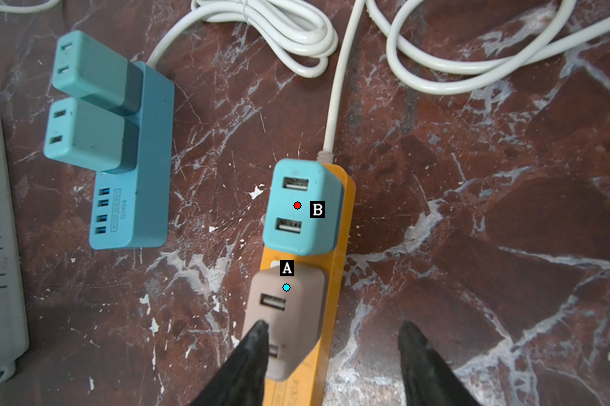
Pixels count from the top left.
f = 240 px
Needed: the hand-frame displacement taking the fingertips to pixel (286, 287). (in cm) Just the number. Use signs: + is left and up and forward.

(+2.0, +0.7, +1.4)

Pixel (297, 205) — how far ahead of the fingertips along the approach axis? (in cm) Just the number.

3.3

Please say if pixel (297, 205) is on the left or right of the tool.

left

